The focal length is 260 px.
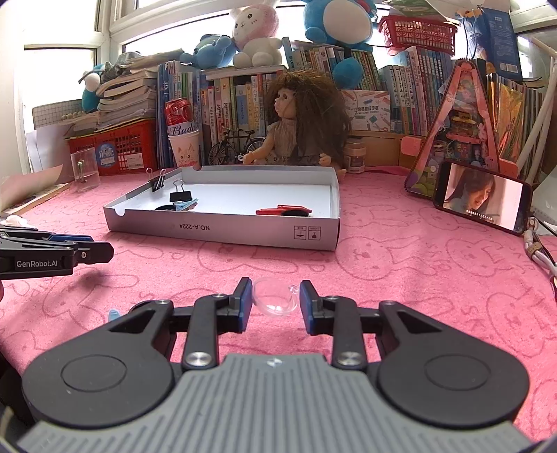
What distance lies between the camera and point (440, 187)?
0.35m

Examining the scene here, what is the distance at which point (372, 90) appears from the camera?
21.78 inches

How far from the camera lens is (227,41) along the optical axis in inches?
21.95

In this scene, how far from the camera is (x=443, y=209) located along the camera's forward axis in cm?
34.3

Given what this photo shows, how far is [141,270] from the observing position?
0.23 metres

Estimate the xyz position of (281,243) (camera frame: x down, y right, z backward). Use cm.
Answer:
(2.2, 0.7, -26.3)

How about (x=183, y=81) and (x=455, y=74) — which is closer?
(x=455, y=74)

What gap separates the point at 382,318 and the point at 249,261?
0.18 metres

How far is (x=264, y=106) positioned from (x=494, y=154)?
0.49 m

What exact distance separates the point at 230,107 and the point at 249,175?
26.1 centimetres

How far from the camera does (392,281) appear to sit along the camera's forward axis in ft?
0.68

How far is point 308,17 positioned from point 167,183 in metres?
0.53

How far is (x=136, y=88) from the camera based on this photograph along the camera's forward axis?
0.56m

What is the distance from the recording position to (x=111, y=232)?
0.31 metres

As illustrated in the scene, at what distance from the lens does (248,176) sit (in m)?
0.48

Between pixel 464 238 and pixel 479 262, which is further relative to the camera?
pixel 464 238

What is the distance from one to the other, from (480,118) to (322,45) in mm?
434

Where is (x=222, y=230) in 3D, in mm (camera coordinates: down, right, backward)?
(10, -56, -270)

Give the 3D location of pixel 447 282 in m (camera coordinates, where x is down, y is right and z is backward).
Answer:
(0.056, 0.159, -0.196)

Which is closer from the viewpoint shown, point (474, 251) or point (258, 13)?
point (474, 251)

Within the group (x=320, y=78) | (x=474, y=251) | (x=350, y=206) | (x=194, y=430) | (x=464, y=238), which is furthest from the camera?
(x=320, y=78)

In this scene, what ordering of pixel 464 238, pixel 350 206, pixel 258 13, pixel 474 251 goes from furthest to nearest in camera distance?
pixel 258 13 > pixel 350 206 > pixel 464 238 > pixel 474 251

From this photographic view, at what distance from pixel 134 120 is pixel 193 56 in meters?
0.24
